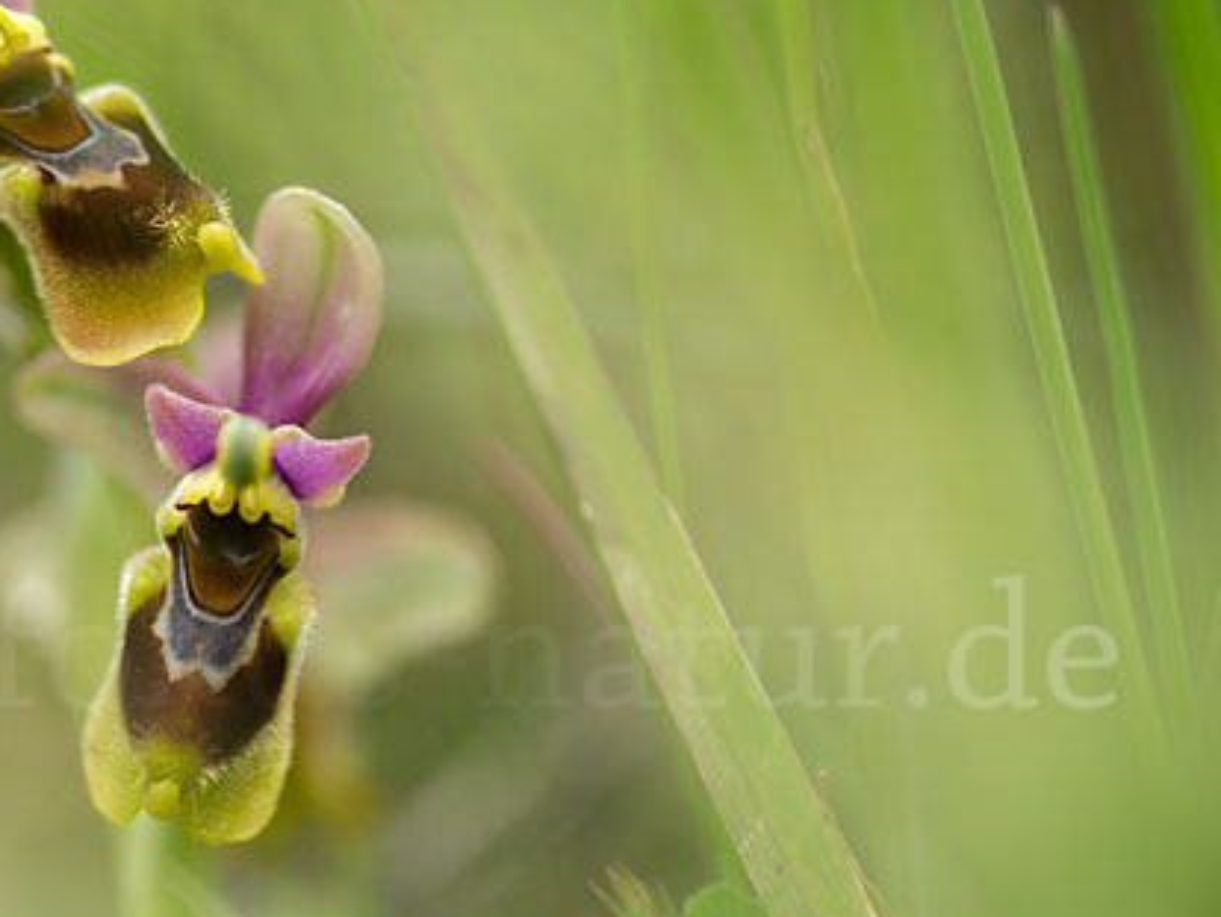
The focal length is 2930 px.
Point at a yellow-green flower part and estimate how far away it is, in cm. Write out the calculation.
Location: (207, 656)
Opposite edges: (175, 818), (252, 423)
Size in pixels = sqrt((252 - 175)^2 + (818 - 423)^2) = 402 px
True size: about 1.5 cm
Depth = focal length * true size / size in pixels = 2930 * 1.5 / 402 = 10.9 cm
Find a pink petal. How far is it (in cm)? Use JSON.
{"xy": [308, 305], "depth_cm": 11.7}
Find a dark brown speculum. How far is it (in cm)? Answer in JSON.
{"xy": [207, 641], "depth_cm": 11.2}
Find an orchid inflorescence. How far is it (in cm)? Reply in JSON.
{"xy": [107, 311], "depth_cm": 11.2}
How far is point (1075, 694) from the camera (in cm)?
10.2
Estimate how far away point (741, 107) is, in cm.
11.4
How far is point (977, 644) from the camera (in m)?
0.10
